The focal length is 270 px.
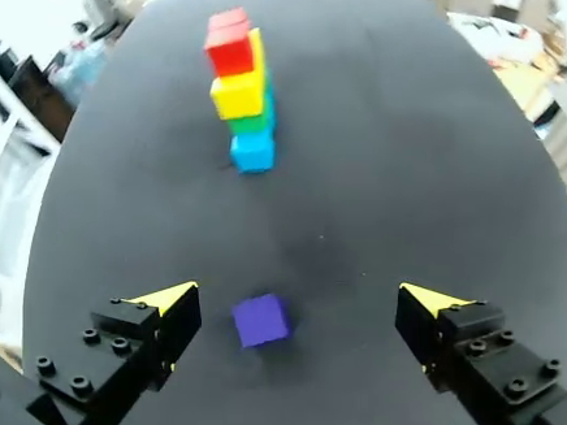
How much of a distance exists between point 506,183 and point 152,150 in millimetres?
383

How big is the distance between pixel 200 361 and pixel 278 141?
211mm

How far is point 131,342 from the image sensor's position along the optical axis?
0.221 ft

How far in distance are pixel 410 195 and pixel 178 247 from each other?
0.678 feet

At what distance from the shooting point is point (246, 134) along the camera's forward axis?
229mm

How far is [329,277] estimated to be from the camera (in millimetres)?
202

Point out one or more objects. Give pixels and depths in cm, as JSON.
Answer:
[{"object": "purple cube", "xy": [262, 320], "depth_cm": 16.7}]

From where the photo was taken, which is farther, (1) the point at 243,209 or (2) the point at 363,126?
(2) the point at 363,126

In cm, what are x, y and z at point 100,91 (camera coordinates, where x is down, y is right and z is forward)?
(-19.9, -32.1, 36.3)

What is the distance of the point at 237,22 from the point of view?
0.167 m

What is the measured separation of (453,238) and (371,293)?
8.5cm

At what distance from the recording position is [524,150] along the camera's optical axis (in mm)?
220

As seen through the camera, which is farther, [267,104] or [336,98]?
[336,98]

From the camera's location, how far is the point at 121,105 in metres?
0.330

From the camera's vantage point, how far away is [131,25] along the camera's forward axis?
1.579ft

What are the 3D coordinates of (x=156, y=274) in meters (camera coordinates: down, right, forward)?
(0.056, -0.111, 0.219)

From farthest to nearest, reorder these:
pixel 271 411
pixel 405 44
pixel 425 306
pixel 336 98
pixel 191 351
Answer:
pixel 405 44
pixel 336 98
pixel 191 351
pixel 271 411
pixel 425 306

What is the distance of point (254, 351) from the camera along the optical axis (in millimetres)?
185
